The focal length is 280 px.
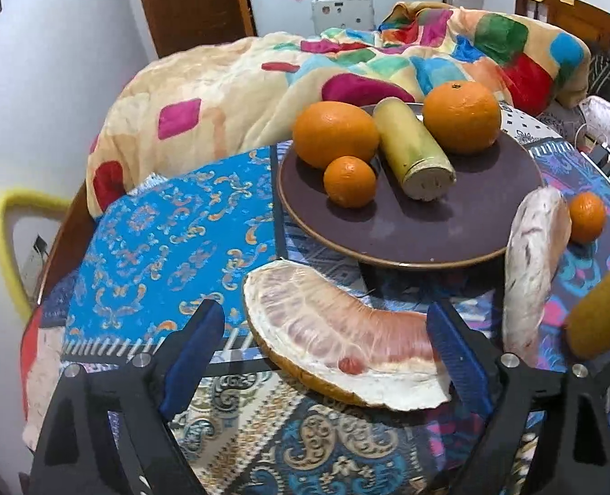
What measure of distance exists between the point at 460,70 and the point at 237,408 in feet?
2.054

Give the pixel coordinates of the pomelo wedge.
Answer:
(348, 349)

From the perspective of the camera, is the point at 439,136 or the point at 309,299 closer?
the point at 309,299

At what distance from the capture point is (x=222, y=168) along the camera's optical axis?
24.6 cm

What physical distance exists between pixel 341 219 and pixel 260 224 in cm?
5.8

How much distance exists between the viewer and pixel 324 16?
117.4cm

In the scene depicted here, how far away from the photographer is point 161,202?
231 millimetres

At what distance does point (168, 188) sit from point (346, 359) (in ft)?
0.743

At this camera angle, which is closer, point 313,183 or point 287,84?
point 313,183

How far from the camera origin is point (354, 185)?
157 mm

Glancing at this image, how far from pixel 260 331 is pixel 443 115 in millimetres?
184

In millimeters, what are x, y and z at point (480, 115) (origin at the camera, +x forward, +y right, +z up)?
(151, 122, 92)

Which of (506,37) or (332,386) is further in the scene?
(506,37)

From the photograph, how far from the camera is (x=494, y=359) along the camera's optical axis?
0.064m

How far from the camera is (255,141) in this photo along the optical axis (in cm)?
39.7

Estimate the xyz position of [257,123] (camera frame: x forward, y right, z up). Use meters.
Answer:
(0.403, -0.077, 0.193)

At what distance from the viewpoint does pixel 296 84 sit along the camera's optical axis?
38.2 centimetres

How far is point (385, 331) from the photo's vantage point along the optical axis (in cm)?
11.0
